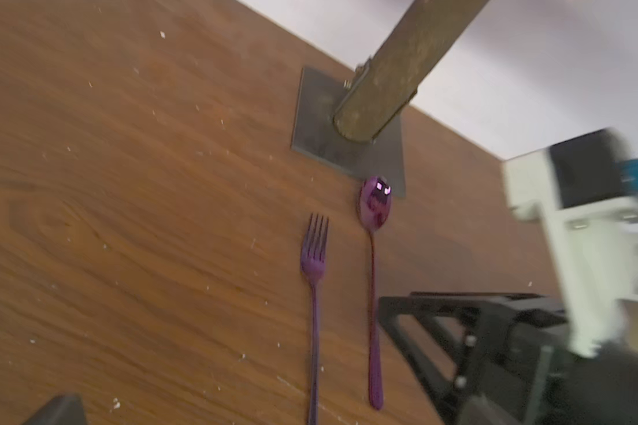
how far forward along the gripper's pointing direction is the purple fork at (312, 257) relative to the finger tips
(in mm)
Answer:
236 millimetres
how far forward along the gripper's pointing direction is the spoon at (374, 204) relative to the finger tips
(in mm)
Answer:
304 millimetres
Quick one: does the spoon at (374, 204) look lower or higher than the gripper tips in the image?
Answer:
higher
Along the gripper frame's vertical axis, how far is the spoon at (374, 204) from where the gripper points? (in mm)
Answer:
down by 119 millimetres
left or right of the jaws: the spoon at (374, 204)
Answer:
right
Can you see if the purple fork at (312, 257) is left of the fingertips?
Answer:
nope
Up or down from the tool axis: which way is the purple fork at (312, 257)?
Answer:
down
